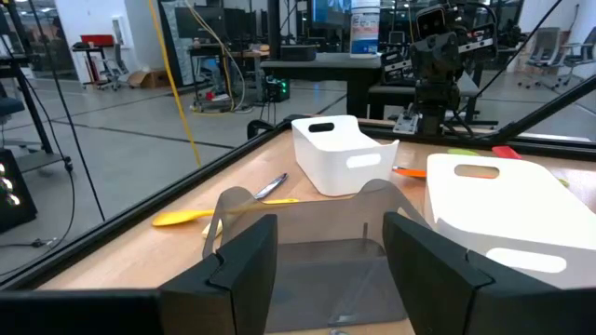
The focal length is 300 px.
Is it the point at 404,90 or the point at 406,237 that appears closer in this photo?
the point at 406,237

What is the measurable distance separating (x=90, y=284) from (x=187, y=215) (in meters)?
0.14

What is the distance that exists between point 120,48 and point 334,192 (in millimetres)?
6520

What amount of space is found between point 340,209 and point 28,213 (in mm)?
2548

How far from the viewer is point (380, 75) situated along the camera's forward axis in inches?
43.31

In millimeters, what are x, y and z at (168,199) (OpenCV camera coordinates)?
(-210, 45, 477)

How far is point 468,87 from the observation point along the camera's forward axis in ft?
3.31

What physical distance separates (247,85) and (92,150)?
8.838 ft

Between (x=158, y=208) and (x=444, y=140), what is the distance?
616 millimetres

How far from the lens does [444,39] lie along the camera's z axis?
494mm

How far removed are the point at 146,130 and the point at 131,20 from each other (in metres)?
3.00

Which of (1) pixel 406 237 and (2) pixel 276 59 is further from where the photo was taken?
(2) pixel 276 59

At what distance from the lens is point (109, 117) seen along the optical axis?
13.975 ft

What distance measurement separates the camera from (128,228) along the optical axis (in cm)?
41.3

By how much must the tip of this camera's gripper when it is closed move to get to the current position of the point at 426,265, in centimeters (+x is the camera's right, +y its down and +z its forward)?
(2.2, 0.5, -3.4)

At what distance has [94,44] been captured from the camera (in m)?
5.46

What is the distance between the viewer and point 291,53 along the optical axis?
1196 millimetres

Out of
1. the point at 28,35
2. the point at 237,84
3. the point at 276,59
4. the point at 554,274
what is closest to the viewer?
the point at 554,274

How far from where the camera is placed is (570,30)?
165.59 inches

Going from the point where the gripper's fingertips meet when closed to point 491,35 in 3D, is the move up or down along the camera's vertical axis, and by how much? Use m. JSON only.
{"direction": "up", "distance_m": 0.237}

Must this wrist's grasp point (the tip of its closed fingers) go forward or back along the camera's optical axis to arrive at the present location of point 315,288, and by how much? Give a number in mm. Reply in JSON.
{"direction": "forward", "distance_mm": 204}

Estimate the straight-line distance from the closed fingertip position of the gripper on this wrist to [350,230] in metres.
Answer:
0.28

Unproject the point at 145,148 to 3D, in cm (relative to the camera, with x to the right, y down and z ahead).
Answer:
(-165.9, -24.4, 322.0)

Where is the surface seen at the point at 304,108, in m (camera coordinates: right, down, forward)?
(0.051, -0.871, 4.194)

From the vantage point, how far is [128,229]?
41.3 centimetres

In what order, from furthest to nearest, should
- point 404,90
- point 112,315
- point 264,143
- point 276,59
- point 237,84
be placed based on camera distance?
point 237,84, point 276,59, point 404,90, point 264,143, point 112,315

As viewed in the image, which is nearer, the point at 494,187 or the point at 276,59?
the point at 494,187
